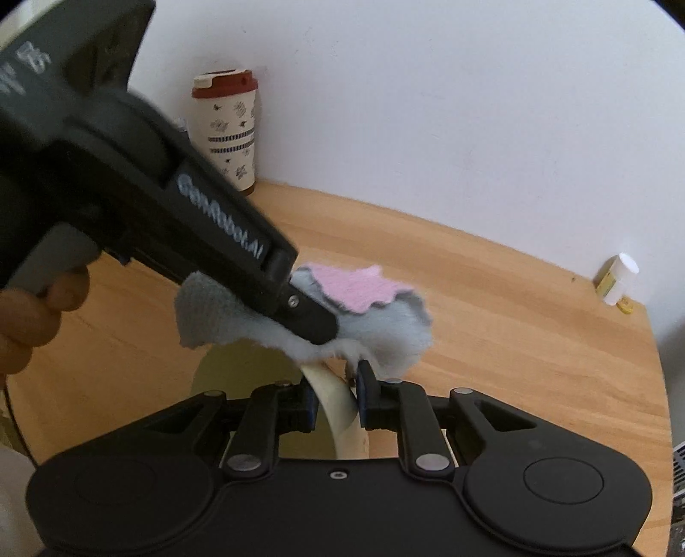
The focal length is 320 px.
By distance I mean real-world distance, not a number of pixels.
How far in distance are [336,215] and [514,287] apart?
259 mm

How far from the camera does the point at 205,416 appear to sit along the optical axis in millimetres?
74

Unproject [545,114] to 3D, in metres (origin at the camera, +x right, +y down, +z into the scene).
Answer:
(0.242, -0.216, 0.277)

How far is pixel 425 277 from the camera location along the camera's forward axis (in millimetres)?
368

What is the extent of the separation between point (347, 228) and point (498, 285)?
0.210m

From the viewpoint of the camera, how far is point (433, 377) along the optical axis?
285mm

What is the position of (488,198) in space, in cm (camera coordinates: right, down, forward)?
(20.0, -13.3, 39.1)

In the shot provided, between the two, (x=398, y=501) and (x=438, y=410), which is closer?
(x=398, y=501)

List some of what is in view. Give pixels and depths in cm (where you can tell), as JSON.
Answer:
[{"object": "patterned travel cup", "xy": [227, 133], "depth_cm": 37.2}, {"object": "bowl", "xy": [336, 403], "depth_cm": 11.0}, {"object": "cloth", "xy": [381, 326]}]

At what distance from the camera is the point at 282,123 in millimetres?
415

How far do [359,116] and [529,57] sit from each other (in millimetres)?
237

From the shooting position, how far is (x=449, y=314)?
13.18 inches

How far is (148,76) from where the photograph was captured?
15.54 inches

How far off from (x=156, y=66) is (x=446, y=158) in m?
0.513

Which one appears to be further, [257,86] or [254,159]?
[254,159]

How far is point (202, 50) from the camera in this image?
0.345 metres

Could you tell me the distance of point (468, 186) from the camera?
39.3cm

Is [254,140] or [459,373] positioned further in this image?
[254,140]
